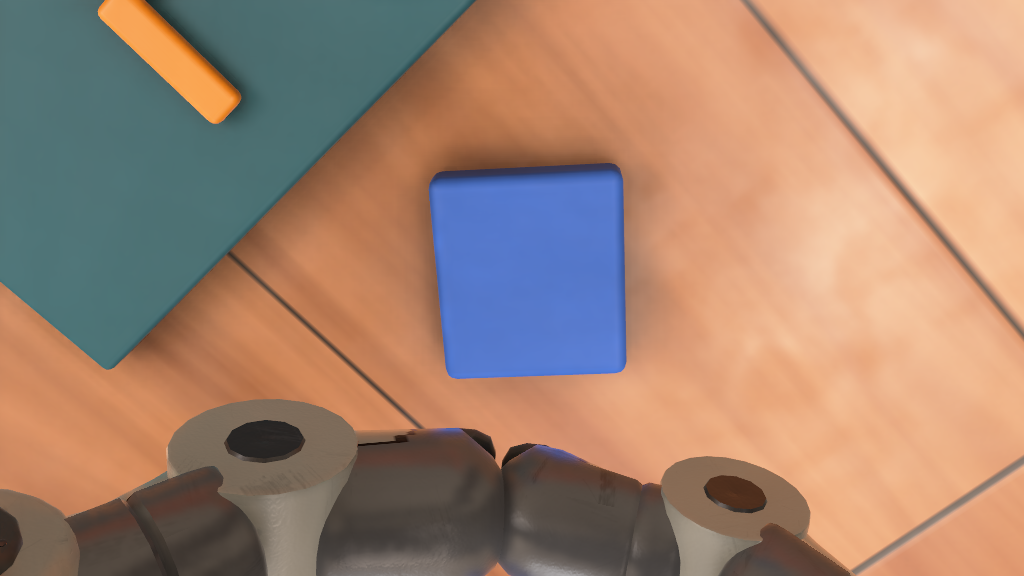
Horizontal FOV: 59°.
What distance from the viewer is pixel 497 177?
0.220 meters

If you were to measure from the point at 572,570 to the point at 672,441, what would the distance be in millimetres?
134

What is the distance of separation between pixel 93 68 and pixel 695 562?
0.178 metres

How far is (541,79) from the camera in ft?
0.725

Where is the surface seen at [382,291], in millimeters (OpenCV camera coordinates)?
(-35, 1, 243)

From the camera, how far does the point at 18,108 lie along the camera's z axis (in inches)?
8.55

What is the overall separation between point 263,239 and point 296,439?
0.124m

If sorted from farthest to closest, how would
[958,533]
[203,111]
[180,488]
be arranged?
[958,533], [203,111], [180,488]

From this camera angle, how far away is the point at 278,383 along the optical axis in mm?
254

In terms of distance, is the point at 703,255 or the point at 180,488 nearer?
the point at 180,488

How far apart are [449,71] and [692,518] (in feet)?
0.447

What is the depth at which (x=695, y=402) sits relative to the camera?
0.822 ft

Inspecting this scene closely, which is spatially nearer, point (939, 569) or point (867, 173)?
point (867, 173)

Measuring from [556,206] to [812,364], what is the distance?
8.6cm

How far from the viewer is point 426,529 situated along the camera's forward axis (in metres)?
0.122

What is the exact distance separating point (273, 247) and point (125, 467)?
8.6cm

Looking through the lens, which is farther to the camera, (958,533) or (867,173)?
(958,533)

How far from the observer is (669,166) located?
0.227 metres

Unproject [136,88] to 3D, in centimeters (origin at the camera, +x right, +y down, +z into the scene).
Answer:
(-8.9, -4.7, 21.4)

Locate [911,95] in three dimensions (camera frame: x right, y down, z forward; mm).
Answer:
(97, -47, 219)

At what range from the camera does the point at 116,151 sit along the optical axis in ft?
0.722

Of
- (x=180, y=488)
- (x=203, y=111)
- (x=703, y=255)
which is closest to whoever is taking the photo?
(x=180, y=488)

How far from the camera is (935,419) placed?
9.81 inches
